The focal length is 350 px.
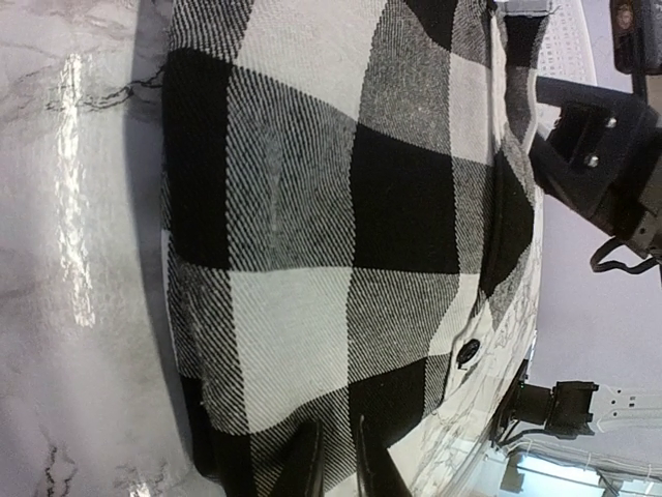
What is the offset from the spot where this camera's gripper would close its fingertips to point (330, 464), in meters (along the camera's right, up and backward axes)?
(-0.003, -0.012, -0.002)

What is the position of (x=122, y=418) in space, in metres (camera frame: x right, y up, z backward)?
(-0.054, -0.041, -0.070)

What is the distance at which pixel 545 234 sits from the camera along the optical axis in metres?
0.600

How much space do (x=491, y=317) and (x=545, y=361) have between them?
0.677m

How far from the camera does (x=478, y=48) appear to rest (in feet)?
0.341

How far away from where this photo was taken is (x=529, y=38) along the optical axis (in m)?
0.109

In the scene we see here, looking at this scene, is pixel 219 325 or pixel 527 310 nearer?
pixel 219 325

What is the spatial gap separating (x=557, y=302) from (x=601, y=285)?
0.101 m

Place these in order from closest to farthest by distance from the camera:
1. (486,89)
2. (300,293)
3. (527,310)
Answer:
(300,293) → (486,89) → (527,310)

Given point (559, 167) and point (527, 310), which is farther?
point (527, 310)

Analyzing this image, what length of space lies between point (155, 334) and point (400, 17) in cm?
10.9

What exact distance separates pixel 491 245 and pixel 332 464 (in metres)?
0.091

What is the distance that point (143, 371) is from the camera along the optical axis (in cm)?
7.5

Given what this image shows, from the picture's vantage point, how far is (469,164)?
0.362 ft

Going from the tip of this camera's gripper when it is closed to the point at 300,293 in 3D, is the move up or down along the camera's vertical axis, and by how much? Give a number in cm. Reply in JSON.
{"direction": "up", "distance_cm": 4.4}

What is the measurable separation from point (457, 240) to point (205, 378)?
85 millimetres

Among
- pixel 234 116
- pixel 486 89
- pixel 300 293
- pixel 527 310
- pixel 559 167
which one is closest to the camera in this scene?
pixel 234 116

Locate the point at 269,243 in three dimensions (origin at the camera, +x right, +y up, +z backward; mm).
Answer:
(-14, 2, -69)

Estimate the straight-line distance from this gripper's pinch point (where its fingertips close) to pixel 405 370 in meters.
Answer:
0.036

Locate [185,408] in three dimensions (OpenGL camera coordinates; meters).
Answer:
(-0.042, -0.042, -0.085)

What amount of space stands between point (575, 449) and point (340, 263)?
843mm

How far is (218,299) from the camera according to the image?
62mm

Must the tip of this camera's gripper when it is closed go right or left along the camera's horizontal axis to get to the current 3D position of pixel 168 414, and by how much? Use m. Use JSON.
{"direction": "left", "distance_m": 0.047}

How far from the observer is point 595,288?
0.554m

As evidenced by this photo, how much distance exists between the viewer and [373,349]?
0.342 ft

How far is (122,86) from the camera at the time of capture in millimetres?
65
